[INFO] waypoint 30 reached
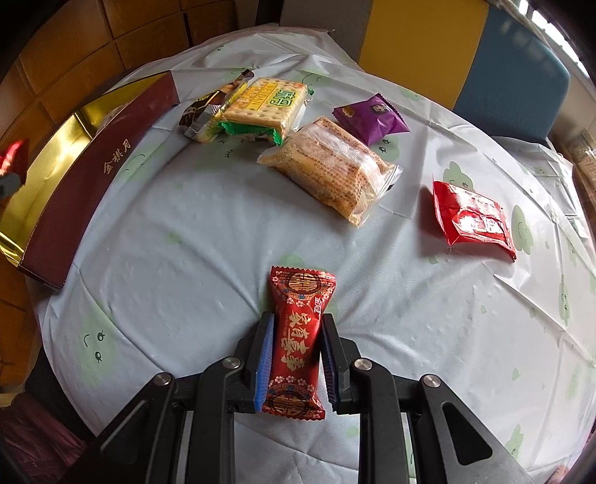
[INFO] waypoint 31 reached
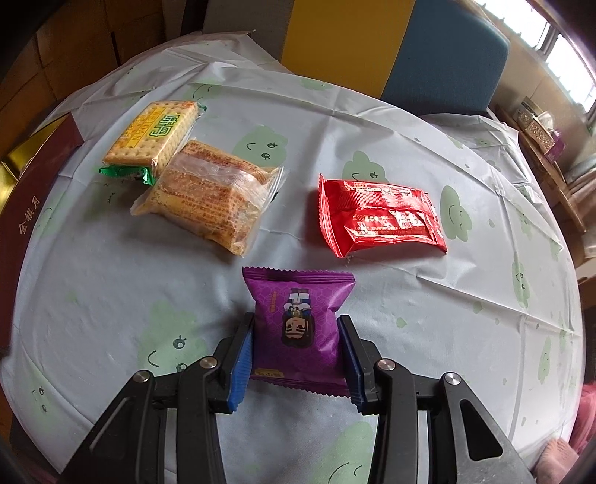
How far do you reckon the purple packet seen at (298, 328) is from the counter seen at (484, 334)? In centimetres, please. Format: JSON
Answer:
{"value_cm": 16.5}
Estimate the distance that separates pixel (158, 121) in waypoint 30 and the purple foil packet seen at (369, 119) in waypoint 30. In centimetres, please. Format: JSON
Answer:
{"value_cm": 23.2}
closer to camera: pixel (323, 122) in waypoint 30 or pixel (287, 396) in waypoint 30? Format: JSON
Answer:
{"value": "pixel (287, 396) in waypoint 30"}
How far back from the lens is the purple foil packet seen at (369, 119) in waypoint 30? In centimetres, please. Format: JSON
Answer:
{"value_cm": 16.4}
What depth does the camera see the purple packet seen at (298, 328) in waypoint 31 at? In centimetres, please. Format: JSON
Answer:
{"value_cm": 9.4}
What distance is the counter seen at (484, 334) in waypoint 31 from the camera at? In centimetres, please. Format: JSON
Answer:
{"value_cm": 13.5}
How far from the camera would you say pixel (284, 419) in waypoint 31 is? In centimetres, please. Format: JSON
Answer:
{"value_cm": 10.1}
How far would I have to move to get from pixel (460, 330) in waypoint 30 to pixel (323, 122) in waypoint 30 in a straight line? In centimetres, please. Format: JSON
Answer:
{"value_cm": 18.0}
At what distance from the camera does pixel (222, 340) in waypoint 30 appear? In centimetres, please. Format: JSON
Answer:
{"value_cm": 11.6}
